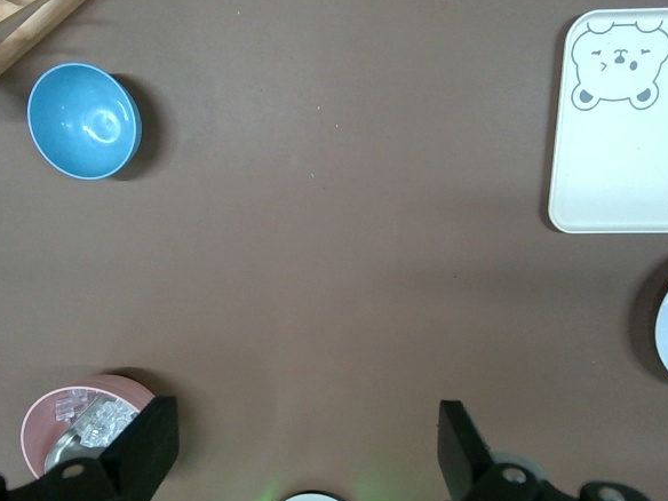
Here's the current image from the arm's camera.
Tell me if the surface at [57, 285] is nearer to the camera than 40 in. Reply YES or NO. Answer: YES
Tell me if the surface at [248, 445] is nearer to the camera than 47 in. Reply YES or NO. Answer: YES
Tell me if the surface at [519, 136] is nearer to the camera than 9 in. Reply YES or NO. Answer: NO
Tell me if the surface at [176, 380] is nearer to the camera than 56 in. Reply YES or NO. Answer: YES
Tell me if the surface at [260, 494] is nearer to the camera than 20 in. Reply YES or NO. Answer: NO
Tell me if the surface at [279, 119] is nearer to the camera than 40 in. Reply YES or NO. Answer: YES
